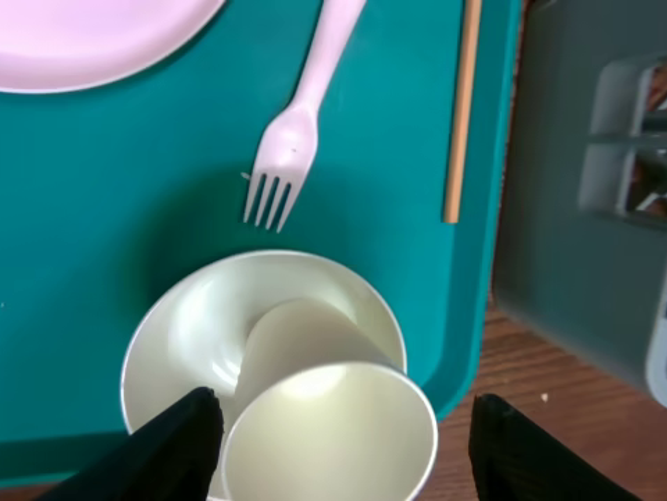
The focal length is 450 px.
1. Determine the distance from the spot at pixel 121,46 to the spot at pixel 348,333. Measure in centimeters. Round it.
Around 14 cm, point to point.
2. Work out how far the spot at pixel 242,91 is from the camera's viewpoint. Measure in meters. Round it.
Somewhere near 0.20 m.
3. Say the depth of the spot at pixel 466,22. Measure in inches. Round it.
I'd say 8 in.
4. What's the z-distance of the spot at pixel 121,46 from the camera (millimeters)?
Estimated at 180 mm.
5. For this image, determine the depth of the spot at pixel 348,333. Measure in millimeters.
Roughly 175 mm from the viewpoint.
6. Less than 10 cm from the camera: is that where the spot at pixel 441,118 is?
no
